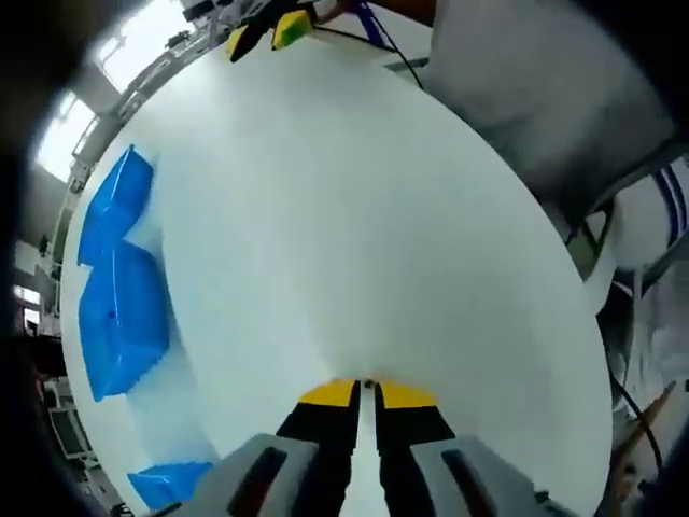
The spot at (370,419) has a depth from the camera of 5 inches.
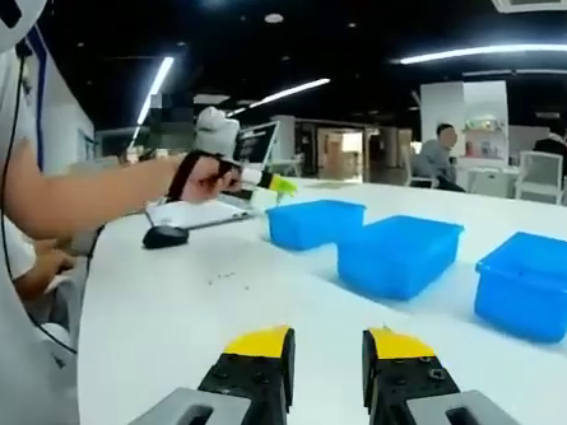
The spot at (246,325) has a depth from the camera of 10 inches.
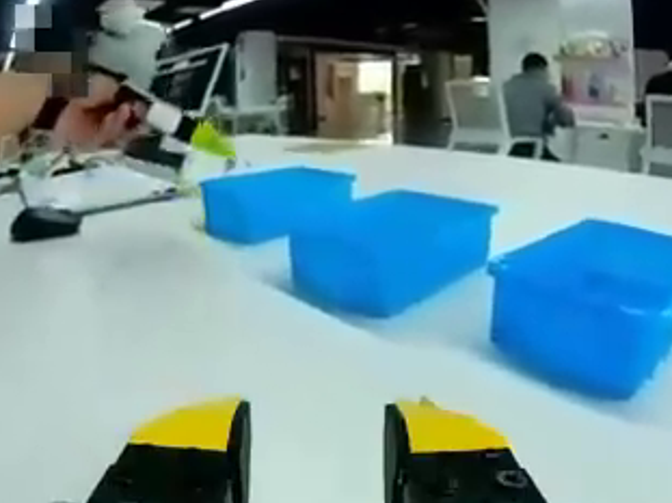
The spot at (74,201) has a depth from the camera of 25 inches.
